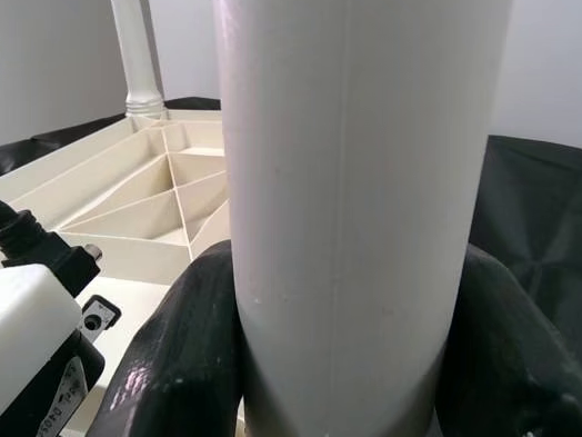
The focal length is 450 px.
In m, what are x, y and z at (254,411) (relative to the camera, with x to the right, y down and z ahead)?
(-0.006, 0.031, 0.072)

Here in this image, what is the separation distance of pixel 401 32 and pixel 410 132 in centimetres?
1.1

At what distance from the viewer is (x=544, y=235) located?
38.6 cm

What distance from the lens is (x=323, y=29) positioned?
0.05 m

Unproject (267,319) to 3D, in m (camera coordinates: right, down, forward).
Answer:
(-0.003, 0.014, 0.062)

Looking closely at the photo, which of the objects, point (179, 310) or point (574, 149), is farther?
point (574, 149)

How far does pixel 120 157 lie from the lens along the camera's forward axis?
0.54 m

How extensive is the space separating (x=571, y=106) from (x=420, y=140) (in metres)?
0.48

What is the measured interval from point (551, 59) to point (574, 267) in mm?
226

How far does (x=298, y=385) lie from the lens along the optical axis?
0.06 m

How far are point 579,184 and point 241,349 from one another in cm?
48.6

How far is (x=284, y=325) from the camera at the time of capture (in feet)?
0.20

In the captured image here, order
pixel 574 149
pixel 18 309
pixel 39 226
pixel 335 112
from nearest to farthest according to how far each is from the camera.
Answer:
1. pixel 335 112
2. pixel 18 309
3. pixel 39 226
4. pixel 574 149

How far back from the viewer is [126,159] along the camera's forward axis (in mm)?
545

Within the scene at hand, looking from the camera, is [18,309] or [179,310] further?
[18,309]

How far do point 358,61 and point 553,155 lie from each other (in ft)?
1.63

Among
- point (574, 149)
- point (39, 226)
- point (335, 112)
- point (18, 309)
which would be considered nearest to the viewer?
point (335, 112)

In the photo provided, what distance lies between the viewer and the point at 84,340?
120 millimetres

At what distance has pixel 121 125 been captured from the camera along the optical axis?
568 mm

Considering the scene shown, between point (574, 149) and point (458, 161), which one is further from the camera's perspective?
point (574, 149)

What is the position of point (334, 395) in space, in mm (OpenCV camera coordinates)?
(6, 24, 63)

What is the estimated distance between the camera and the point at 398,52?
0.166 ft

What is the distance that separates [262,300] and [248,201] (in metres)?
0.01
